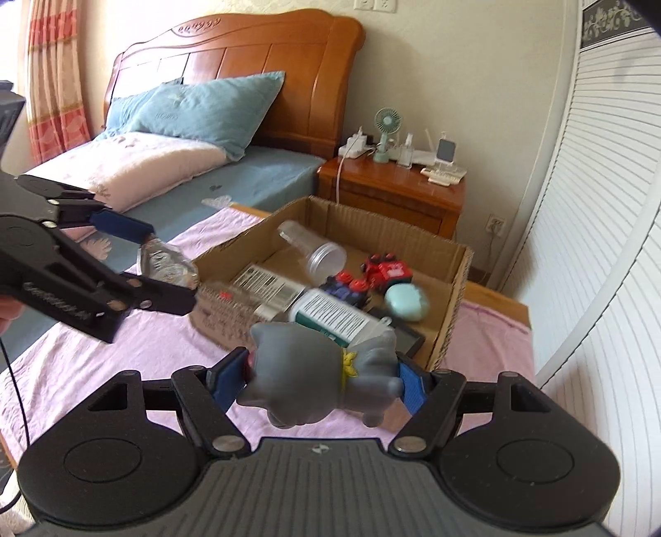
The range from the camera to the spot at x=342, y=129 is 44.5 inches.
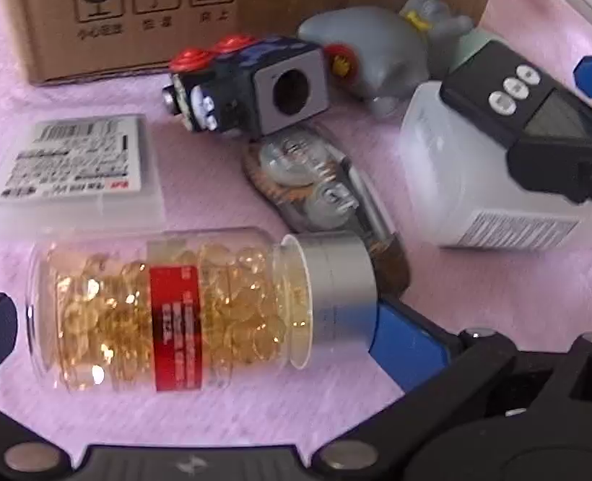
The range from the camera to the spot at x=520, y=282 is 8.2 inches.
